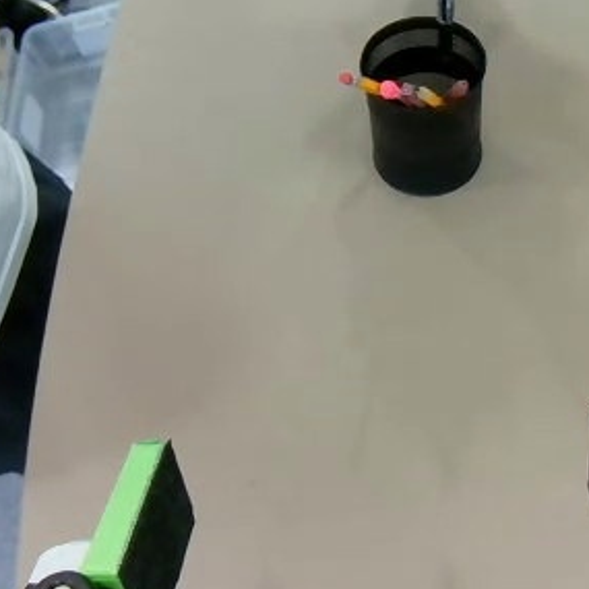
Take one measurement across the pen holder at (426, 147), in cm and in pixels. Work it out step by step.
Physical span ≈ 12.4 cm
Edge pixels: (422, 19), (422, 195)
Span in the image = 195 - 19 = 176 px
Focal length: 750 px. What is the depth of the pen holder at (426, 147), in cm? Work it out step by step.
Distance = focal length · physical span / span in the image = 750 · 12.4 / 176 = 52.8 cm
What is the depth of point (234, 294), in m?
0.515
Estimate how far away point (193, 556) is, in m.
0.426
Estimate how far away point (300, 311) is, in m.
0.505
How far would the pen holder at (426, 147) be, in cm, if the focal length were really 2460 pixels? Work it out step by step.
Distance = focal length · physical span / span in the image = 2460 · 12.4 / 176 = 173.3 cm
